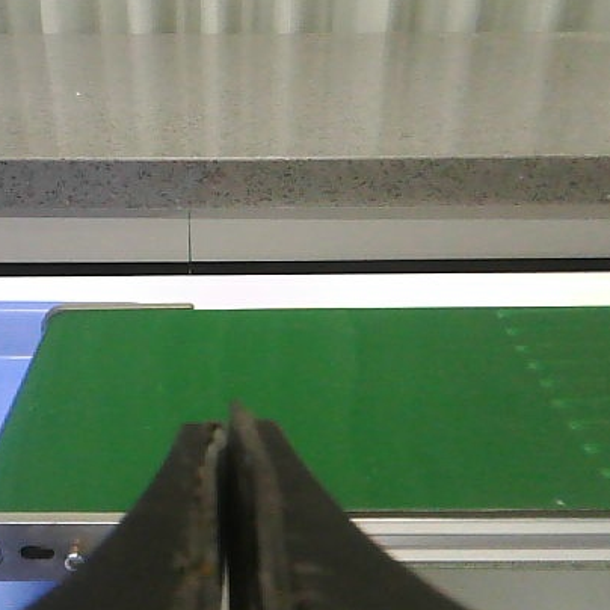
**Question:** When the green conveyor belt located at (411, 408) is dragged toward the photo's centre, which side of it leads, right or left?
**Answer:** left

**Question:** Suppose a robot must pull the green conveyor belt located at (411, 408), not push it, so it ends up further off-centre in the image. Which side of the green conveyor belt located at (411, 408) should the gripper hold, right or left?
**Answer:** right

